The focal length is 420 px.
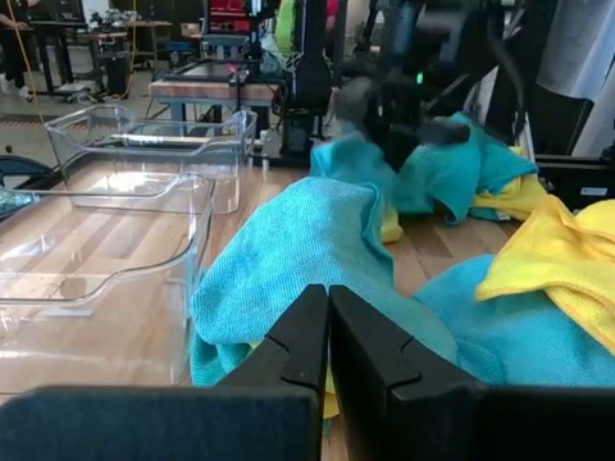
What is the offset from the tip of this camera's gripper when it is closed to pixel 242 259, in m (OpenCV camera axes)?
(-0.053, 0.000, 0.185)

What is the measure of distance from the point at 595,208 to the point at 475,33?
0.19m

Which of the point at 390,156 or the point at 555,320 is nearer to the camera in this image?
the point at 555,320

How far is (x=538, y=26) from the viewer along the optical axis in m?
0.64

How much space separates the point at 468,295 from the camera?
1.209 feet

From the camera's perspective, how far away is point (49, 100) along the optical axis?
477.8cm

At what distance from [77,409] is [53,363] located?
0.32m

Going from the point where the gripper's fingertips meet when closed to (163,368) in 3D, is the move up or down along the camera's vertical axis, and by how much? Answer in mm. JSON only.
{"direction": "down", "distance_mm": 81}

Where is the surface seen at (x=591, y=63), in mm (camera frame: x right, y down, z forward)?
(1773, -1046, 2645)

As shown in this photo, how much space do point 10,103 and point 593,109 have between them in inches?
221.52

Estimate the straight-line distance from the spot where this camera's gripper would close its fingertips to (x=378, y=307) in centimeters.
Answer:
16.9

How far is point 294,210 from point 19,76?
5609 mm

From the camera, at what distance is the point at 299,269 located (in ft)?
0.87

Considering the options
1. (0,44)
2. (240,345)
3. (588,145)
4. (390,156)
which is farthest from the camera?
(0,44)

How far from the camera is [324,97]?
683 millimetres

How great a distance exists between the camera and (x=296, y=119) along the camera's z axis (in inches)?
28.05

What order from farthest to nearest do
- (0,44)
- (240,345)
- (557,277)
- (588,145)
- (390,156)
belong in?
1. (0,44)
2. (588,145)
3. (390,156)
4. (557,277)
5. (240,345)

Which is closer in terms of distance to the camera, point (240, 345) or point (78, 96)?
point (240, 345)

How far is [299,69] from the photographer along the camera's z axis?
651mm

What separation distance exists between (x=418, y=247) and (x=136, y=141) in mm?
416

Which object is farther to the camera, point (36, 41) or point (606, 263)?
point (36, 41)

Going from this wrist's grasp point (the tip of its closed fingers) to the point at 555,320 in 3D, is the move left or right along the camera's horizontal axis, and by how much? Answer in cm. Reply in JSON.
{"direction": "right", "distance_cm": 17.2}

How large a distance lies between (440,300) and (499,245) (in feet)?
0.57

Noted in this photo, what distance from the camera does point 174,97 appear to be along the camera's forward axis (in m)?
1.27

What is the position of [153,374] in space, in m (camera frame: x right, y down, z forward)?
(-0.111, 0.104, 0.293)

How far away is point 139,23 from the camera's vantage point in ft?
14.36

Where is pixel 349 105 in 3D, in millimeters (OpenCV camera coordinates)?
(45, -135, 453)
